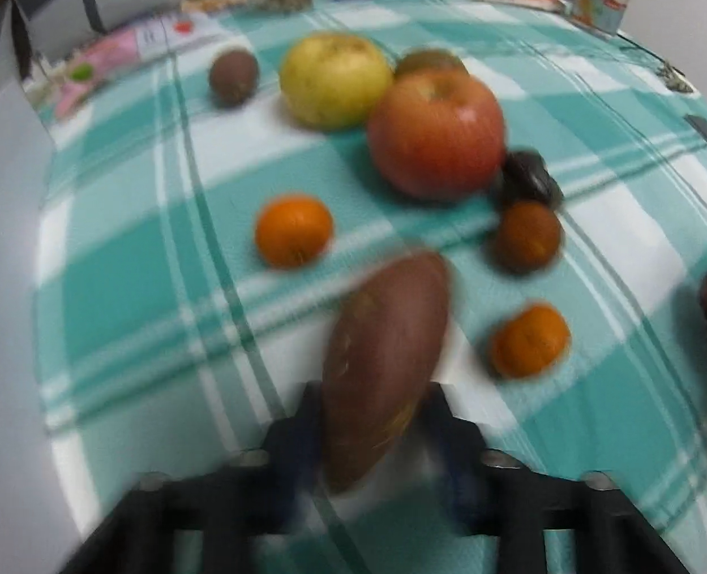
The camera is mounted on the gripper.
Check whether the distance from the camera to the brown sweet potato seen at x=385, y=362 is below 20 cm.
yes
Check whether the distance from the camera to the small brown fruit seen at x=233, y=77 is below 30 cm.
yes
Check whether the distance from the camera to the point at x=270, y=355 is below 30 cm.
yes
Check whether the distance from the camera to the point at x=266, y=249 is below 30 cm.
yes
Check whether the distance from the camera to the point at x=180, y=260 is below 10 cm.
no
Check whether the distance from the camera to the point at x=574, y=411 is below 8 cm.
no
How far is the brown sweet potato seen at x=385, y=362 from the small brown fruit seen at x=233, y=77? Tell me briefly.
approx 21.4 cm
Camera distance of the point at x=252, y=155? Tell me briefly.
Maybe 19.0 cm.
